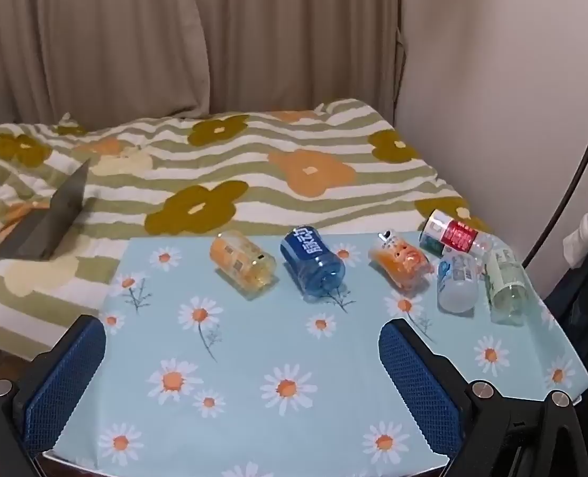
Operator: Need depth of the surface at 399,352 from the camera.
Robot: about 10.2 cm
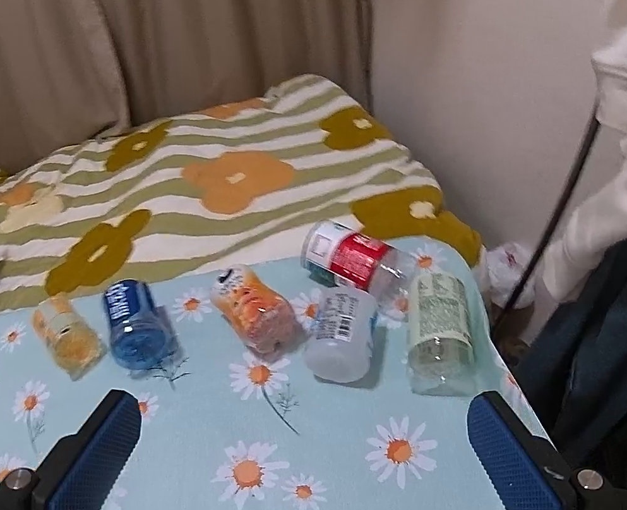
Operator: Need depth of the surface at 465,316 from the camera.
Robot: about 34.2 cm
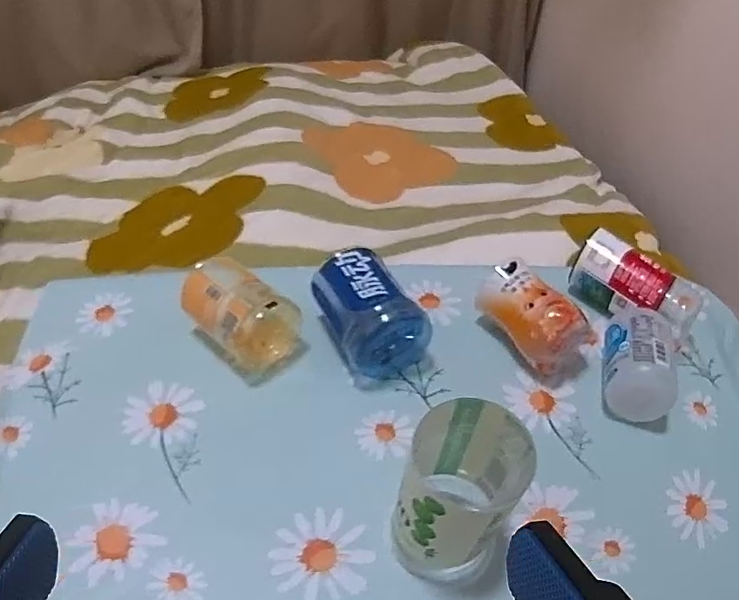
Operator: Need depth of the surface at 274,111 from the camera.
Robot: about 105.8 cm
